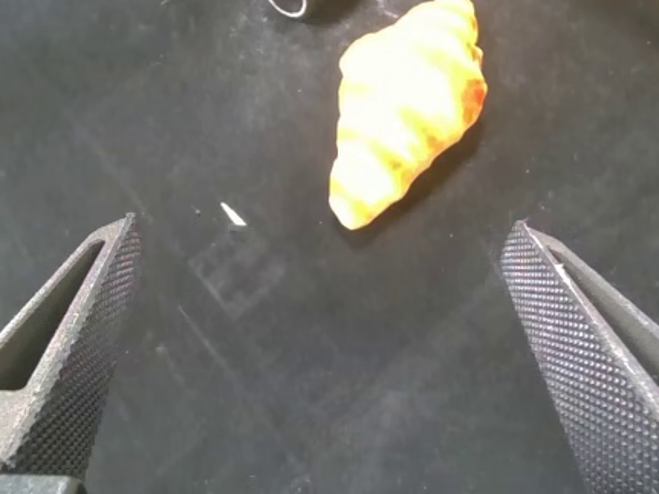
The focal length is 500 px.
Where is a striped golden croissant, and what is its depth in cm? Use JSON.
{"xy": [413, 87], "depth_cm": 26.4}
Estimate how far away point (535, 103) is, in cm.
29.1
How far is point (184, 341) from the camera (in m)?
0.307
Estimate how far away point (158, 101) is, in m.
0.353
